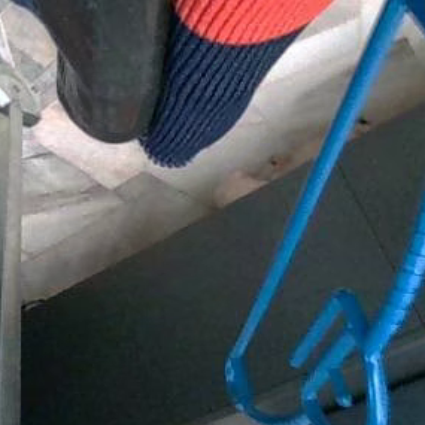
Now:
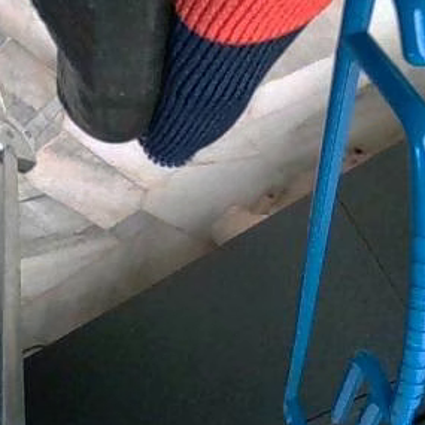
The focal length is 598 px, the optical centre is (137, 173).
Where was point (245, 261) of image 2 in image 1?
[243, 224]
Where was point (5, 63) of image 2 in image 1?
[14, 20]
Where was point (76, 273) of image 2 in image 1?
[80, 231]
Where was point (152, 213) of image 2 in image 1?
[156, 176]
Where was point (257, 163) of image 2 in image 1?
[261, 129]
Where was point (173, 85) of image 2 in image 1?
on the gripper
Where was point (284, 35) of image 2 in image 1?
on the gripper
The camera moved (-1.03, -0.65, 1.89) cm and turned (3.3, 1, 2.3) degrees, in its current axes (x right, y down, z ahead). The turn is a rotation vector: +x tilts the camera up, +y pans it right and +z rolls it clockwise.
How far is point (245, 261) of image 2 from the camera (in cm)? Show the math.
Same point in image 1: (243, 224)
Lens distortion: small
Corrected for the turn = (243, 224) rotated by (-3.3, -1, -2.3) degrees = (236, 255)
Parallax in x = 236 − 245 = -9 px, too small to triangulate
Depth ≈ 90.9 cm
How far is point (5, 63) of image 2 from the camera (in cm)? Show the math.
Same point in image 1: (14, 20)
Lens distortion: small
Corrected for the turn = (14, 20) rotated by (-3.3, -1, -2.3) degrees = (-1, 61)
Parallax in x = -1 − 5 = -6 px, too small to triangulate
Depth ≈ 86.3 cm
